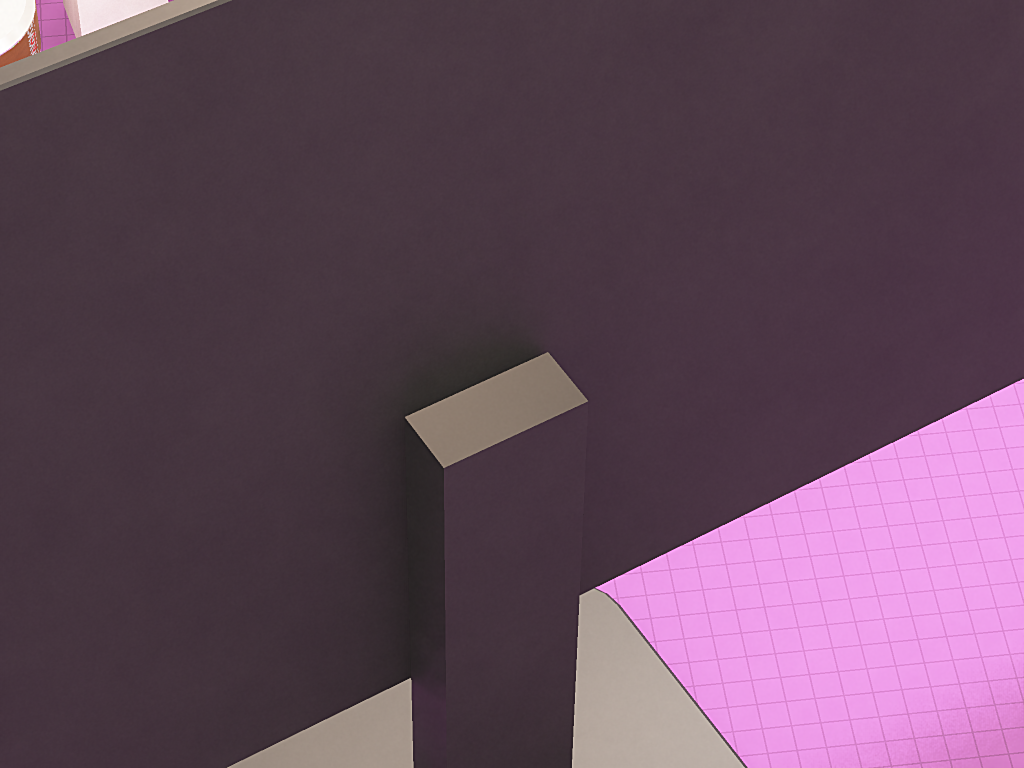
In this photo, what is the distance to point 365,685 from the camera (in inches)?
43.41

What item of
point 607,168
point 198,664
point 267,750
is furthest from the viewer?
point 267,750

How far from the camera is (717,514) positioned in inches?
45.50

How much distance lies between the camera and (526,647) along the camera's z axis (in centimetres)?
109.2

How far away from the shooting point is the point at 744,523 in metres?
1.332

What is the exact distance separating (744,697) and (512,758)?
163mm

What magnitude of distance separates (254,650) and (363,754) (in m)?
0.201

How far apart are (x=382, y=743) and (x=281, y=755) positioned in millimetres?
41

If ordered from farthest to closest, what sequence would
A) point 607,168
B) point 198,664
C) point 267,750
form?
point 267,750, point 198,664, point 607,168

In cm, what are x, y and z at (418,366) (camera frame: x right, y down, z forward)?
(-3.0, -0.6, 99.1)

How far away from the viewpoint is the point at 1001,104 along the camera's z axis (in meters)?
1.072

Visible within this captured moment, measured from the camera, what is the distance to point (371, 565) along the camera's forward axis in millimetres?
1053

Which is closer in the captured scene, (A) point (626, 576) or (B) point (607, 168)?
(B) point (607, 168)

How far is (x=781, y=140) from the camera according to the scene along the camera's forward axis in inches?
39.97

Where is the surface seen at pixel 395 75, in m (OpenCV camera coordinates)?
(-0.034, -0.089, 0.889)

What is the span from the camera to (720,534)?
1.328 meters

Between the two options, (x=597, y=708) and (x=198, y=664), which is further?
(x=597, y=708)

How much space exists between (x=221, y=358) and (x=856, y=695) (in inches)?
17.03

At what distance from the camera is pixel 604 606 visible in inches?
50.76

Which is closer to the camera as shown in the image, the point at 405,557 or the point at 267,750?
the point at 405,557

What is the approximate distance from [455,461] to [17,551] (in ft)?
0.473

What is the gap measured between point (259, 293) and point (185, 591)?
0.424 ft

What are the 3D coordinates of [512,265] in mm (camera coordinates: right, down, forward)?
(0, -38, 981)
